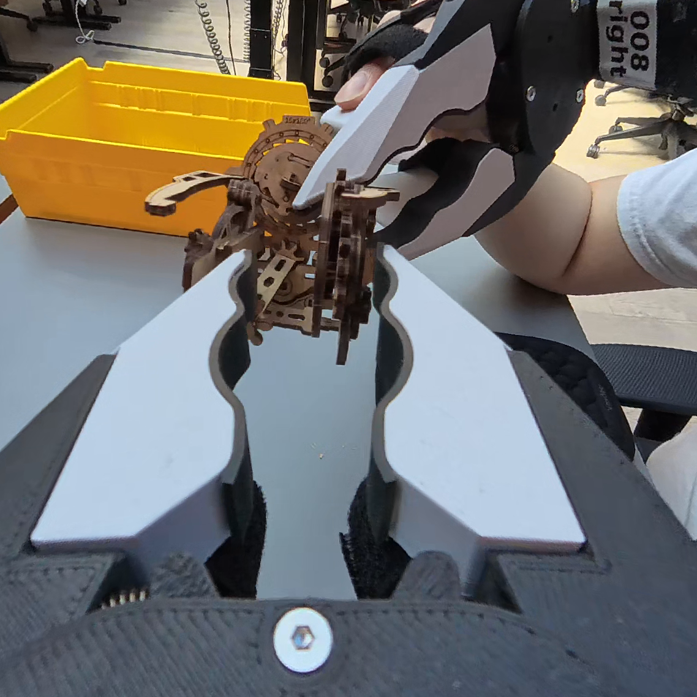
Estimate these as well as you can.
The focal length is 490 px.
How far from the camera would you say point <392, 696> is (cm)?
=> ~5.1 centimeters
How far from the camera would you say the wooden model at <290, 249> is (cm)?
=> ~18.0 centimeters
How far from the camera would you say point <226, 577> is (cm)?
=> ~28.6 centimeters
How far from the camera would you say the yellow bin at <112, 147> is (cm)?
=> ~41.1 centimeters
